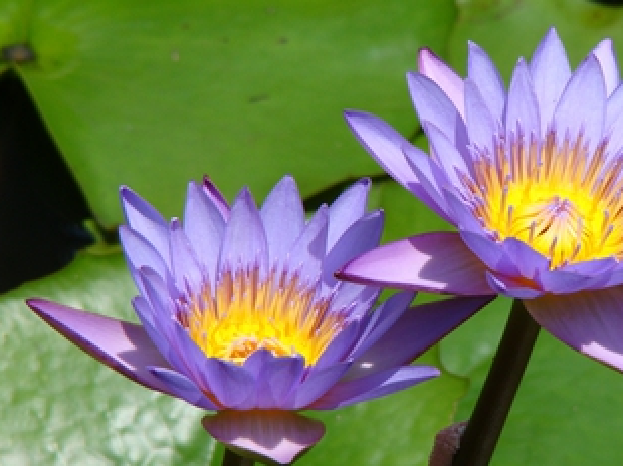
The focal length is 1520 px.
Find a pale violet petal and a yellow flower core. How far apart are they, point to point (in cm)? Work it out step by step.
Pale violet petal: at (117, 348), depth ≈ 38.4 cm
Yellow flower core: at (559, 199), depth ≈ 42.0 cm
Difference in the image plane ≈ 12.2 cm
Depth difference = 42.0 - 38.4 = 3.6 cm
Total distance = sqrt(difference in the image plane^2 + depth difference^2) = sqrt(12.2^2 + 3.6^2) = 12.7 cm
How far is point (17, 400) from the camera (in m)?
0.533
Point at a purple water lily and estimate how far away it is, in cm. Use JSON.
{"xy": [258, 314], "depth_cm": 41.5}
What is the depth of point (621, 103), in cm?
43.4
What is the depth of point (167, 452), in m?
0.530
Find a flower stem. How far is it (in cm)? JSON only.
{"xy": [479, 440], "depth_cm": 39.7}
